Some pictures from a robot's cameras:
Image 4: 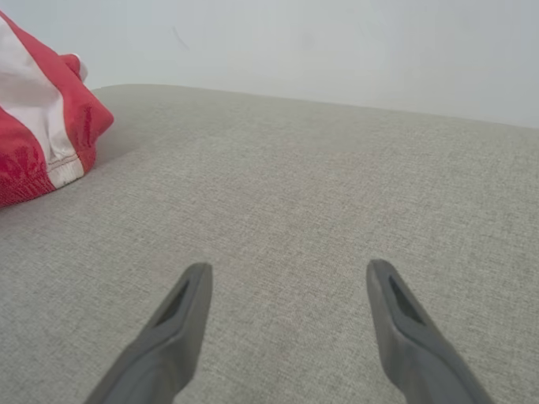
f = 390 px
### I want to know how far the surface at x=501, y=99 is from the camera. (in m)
About 0.449 meters from the camera.

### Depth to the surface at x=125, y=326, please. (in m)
I'd say 0.179 meters.

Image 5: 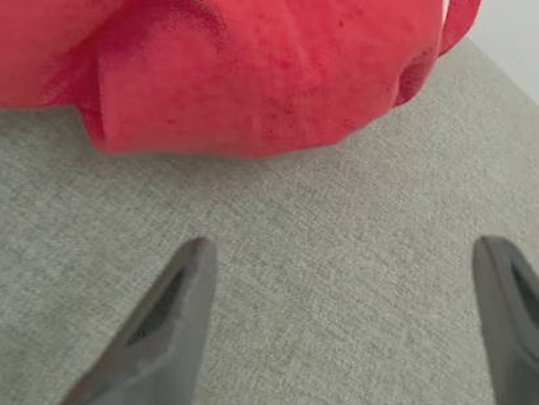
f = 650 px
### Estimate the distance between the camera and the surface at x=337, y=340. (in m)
The camera is 0.180 meters from the surface at x=337, y=340.

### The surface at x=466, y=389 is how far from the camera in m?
The depth is 0.197 meters.

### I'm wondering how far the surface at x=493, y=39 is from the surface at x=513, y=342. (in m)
Estimated: 0.569 meters.

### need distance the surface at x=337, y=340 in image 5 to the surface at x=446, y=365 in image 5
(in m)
About 0.043 meters apart.

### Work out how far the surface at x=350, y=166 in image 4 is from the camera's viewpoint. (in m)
Around 0.260 meters.

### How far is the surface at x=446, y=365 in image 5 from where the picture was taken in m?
It's about 0.197 meters away.

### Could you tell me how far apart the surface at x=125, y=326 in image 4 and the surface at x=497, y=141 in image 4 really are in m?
They're about 0.257 meters apart.

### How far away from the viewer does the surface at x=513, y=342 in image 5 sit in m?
0.081 meters from the camera.

